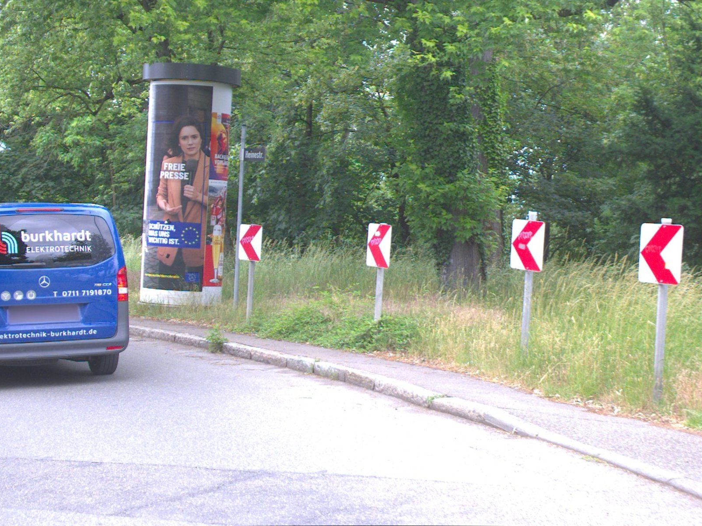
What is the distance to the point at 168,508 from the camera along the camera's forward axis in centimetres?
867

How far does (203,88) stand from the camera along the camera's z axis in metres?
24.5

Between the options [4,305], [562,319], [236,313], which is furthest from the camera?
[236,313]

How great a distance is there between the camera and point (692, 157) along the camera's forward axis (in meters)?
19.5

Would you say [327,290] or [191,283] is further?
[191,283]

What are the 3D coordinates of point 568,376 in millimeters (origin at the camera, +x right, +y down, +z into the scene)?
(2022, 1046, 13967)

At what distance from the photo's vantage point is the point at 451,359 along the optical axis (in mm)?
16165

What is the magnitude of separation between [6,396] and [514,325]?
5385 mm

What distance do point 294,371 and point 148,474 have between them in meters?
6.31

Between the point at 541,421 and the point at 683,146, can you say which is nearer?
the point at 541,421

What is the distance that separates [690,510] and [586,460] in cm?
156

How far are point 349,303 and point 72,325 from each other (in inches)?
206

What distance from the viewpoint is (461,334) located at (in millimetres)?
16331

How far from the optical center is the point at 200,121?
2448 centimetres

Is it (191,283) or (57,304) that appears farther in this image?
(191,283)

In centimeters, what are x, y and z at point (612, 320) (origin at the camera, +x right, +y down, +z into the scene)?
(249, 54, 1434)

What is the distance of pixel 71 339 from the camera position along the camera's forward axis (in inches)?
578

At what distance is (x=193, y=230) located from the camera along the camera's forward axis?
80.6ft

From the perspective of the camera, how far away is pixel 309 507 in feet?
27.9

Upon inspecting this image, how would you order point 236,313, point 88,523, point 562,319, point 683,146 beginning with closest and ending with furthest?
point 88,523, point 562,319, point 683,146, point 236,313

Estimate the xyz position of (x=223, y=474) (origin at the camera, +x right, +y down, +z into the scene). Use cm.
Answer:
(-84, 139, 991)

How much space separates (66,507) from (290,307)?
1221 centimetres

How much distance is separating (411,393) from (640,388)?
2.05m
